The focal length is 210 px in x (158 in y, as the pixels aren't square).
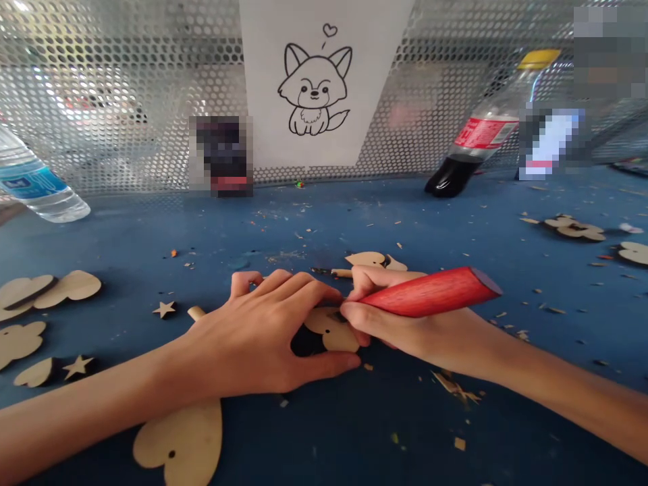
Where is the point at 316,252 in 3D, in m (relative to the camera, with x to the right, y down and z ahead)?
(-0.012, 0.018, 0.291)

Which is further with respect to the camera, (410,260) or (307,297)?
(410,260)

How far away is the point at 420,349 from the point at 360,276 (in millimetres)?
71

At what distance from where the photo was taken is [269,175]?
424mm

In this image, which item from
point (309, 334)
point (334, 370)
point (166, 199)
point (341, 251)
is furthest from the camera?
point (166, 199)

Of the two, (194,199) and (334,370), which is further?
(194,199)

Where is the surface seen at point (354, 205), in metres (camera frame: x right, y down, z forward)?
(0.053, -0.092, 0.409)

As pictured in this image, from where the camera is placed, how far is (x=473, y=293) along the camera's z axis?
0.131 meters

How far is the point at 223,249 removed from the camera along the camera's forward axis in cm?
27.8

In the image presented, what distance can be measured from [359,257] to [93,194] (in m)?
0.534

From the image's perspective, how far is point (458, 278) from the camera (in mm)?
134

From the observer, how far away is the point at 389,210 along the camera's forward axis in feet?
1.332

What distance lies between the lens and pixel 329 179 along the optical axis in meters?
0.480

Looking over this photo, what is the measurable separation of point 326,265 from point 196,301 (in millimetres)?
157

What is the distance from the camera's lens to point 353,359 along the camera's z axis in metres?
0.178

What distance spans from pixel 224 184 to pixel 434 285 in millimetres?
411

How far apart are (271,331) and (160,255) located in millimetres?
219

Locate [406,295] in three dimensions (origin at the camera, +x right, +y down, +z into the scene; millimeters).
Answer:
(51, 45, 150)

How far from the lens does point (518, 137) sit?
1.909ft

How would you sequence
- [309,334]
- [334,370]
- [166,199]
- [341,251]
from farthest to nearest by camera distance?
[166,199], [341,251], [309,334], [334,370]

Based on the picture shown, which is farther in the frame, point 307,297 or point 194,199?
point 194,199

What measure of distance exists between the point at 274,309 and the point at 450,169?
17.18 inches

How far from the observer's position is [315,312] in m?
0.213
